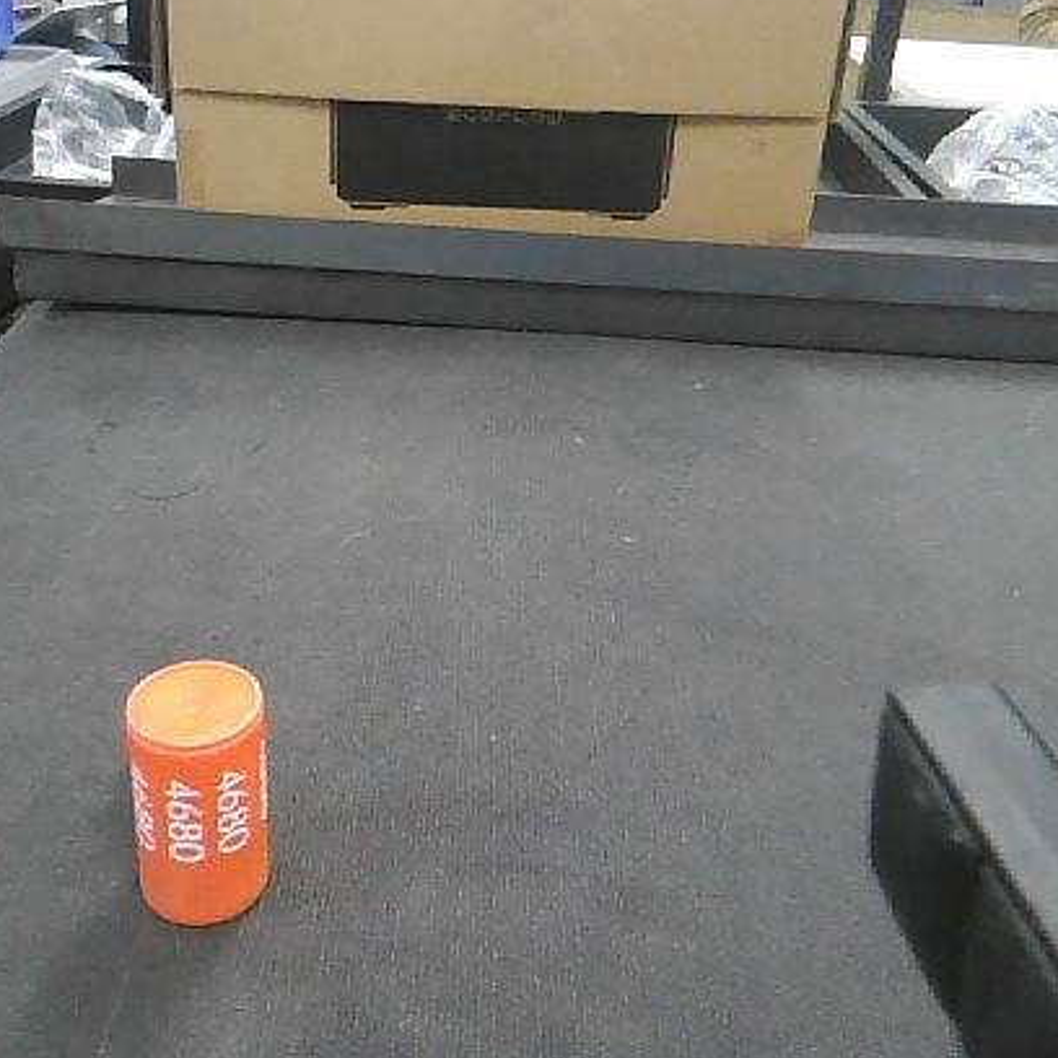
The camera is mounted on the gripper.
Determine if the cardboard box at [405, 53] sits right or left of the orange round-capped container at [198, 709] in the picture.

Right.

So the gripper opens to 6 cm. Is the orange round-capped container at [198, 709] narrow enough for it? True or false?

True.

Relative to the camera, is the orange round-capped container at [198, 709] closer or farther than the cardboard box at [405, 53]?

Closer.

Compared to the cardboard box at [405, 53], is the orange round-capped container at [198, 709] down or up on screen?

Down.

